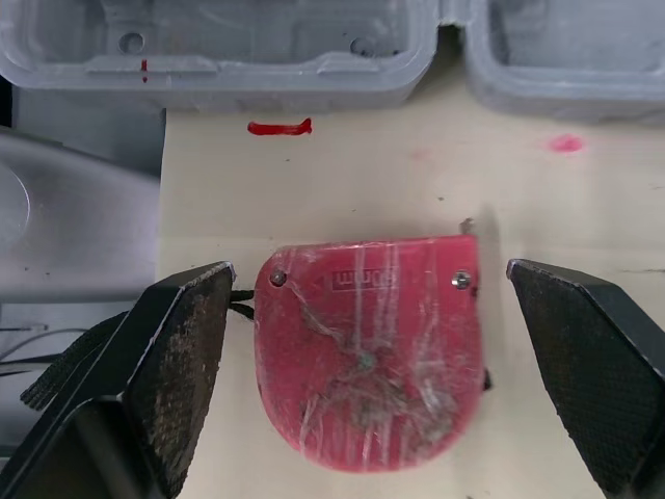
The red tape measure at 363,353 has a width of 5 centimetres.
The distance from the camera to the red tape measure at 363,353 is 9 centimetres.
